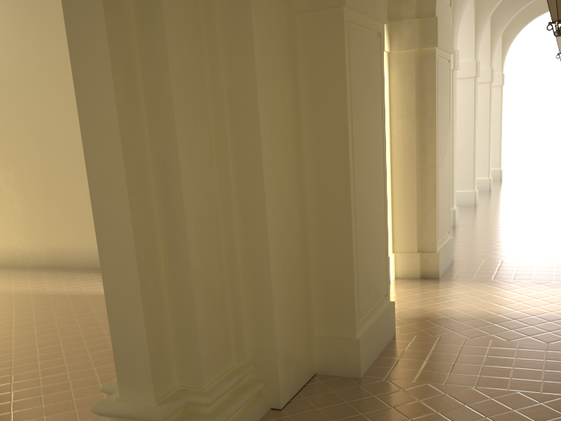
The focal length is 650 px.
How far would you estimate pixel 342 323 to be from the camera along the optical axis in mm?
6614

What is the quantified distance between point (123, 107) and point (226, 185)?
45.8 inches

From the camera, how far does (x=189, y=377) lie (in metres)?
5.33

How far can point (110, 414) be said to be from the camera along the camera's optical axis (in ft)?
16.6

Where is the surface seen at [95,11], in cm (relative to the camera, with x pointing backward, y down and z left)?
(-475, -135, 127)

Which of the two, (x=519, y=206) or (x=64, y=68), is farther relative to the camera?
(x=519, y=206)

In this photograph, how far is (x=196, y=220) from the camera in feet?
17.3

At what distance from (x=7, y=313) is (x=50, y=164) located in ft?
13.8

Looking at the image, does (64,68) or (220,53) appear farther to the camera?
(64,68)

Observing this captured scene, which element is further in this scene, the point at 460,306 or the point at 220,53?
the point at 460,306

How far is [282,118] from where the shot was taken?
19.8 feet

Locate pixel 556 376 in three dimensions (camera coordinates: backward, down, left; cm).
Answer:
(-624, 164, -274)

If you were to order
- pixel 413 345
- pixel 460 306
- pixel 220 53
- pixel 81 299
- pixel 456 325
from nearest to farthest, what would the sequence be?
pixel 220 53
pixel 413 345
pixel 456 325
pixel 460 306
pixel 81 299

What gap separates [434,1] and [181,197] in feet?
21.8

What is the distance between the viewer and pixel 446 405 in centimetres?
575

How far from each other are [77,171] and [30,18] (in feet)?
9.77

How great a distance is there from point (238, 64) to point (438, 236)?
20.3ft

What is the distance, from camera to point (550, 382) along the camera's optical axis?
241 inches

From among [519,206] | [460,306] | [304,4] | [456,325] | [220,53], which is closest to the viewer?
[220,53]

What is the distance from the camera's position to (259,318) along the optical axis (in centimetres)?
586

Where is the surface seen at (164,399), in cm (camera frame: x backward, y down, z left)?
(-516, 154, 95)

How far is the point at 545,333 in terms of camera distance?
7.54m

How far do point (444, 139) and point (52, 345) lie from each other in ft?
22.9
